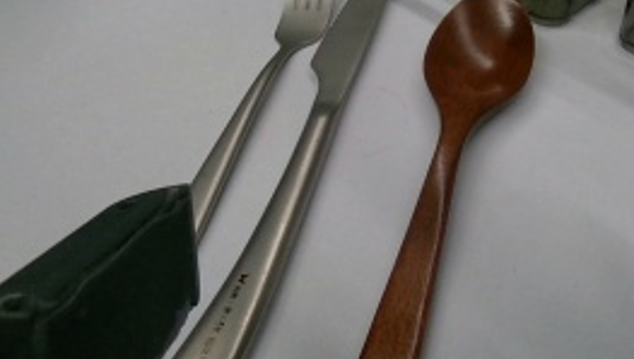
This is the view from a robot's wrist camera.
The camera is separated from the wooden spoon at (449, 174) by 17 centimetres.
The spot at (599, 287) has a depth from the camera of 14 centimetres.
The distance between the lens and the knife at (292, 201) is 17 centimetres.
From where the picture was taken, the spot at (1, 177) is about 21 centimetres away.
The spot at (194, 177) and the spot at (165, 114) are 4 centimetres apart.
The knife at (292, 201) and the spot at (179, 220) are 9 centimetres apart.
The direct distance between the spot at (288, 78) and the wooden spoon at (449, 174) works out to 9 centimetres.
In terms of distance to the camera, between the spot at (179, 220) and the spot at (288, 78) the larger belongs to the spot at (288, 78).
